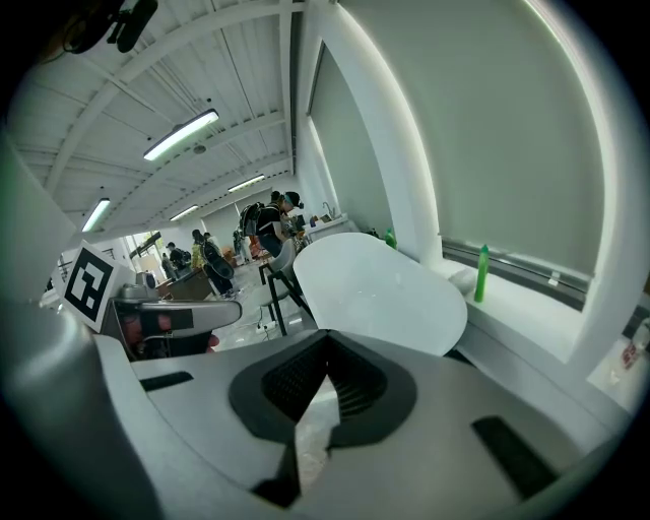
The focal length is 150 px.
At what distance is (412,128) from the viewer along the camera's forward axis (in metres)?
0.583

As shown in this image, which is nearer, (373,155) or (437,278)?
(437,278)

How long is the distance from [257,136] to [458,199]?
330.2cm

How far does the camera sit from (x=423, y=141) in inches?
23.37

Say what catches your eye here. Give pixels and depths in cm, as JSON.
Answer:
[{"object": "tub", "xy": [376, 289], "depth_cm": 115.7}]

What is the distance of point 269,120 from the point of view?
74.43 inches

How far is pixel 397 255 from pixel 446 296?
1.305 ft

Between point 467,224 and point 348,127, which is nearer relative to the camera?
point 467,224

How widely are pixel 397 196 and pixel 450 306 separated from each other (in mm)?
605

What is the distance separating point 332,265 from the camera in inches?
52.55

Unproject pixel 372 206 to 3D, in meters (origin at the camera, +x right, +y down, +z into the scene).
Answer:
(0.427, -0.499, 1.394)

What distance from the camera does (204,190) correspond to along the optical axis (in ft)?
10.759

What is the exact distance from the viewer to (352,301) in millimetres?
1243

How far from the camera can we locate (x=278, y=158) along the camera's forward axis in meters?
3.402

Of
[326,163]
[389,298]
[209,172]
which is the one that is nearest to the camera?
[389,298]

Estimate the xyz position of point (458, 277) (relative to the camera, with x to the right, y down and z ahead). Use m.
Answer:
(0.605, 0.087, 0.581)

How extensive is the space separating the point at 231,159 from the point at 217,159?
32.9cm

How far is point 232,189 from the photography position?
3.684 m
